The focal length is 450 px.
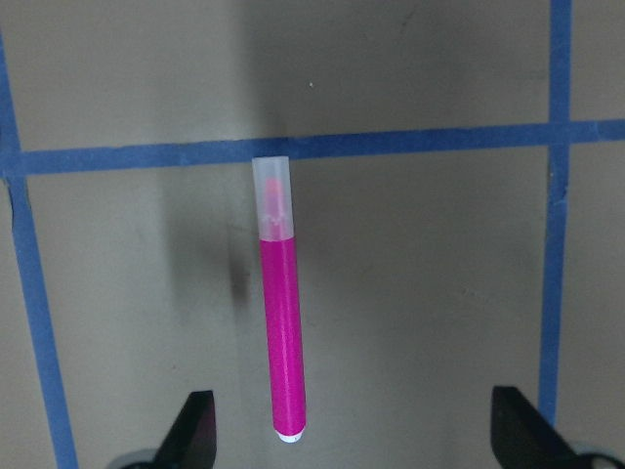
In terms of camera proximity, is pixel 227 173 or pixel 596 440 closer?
pixel 227 173

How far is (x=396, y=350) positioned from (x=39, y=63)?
0.198 m

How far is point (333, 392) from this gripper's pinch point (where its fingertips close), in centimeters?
6.3

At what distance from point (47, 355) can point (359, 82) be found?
0.184 meters

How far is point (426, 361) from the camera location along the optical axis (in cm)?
22.1

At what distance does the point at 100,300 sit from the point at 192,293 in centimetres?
4.1

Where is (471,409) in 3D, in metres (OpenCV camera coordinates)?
(0.079, 0.088, 0.229)

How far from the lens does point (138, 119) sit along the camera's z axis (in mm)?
188

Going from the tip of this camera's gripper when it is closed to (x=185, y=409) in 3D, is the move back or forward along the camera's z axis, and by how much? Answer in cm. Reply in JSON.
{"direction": "back", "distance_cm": 2.9}

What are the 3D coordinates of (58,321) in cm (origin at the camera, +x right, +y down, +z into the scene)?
(-11.5, 3.8, 20.2)

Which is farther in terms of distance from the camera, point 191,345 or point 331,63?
point 191,345

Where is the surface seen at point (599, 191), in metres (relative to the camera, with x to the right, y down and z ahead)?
(0.133, -0.021, 0.211)

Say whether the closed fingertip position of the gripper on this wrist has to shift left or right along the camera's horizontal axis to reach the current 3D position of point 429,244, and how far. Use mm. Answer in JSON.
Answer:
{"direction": "right", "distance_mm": 40}

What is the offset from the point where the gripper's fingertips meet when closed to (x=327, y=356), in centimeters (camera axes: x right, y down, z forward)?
(-0.6, 0.0, 5.7)

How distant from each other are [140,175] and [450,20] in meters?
0.147

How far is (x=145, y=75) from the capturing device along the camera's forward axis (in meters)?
0.185

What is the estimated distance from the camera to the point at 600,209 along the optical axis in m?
0.213

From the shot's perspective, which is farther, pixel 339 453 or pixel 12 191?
pixel 339 453

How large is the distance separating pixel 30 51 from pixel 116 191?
63 mm

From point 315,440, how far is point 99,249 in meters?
0.137

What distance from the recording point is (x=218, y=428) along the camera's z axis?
0.720 feet

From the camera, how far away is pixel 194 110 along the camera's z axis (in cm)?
18.9

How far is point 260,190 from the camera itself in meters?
0.182

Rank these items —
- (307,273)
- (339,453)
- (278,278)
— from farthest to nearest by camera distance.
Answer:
(339,453) > (307,273) > (278,278)

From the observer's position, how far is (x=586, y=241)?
0.216 meters

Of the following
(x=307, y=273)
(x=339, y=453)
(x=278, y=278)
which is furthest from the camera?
(x=339, y=453)

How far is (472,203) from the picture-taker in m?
0.207
